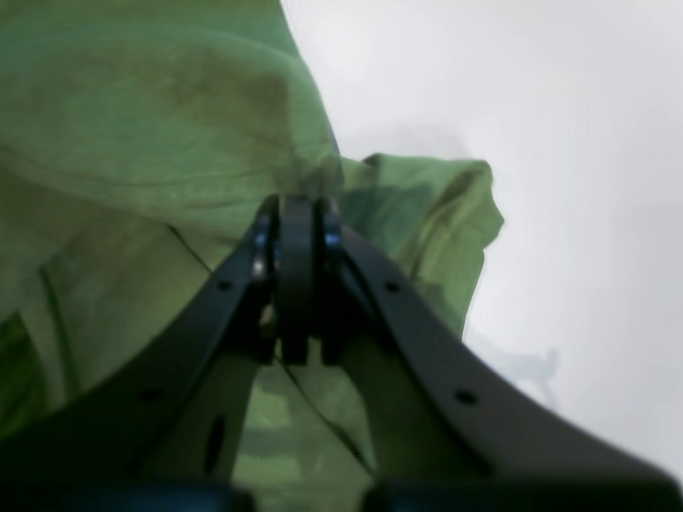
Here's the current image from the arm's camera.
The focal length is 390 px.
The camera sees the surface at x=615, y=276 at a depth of 17.9cm.
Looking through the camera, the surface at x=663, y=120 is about 16.1cm away.
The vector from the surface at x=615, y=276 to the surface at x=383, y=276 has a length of 14.2cm.
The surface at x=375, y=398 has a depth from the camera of 8.1cm.
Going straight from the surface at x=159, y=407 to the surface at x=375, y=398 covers 4.4cm.
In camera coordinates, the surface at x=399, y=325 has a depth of 7.3cm.
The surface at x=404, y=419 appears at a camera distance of 6.9cm.
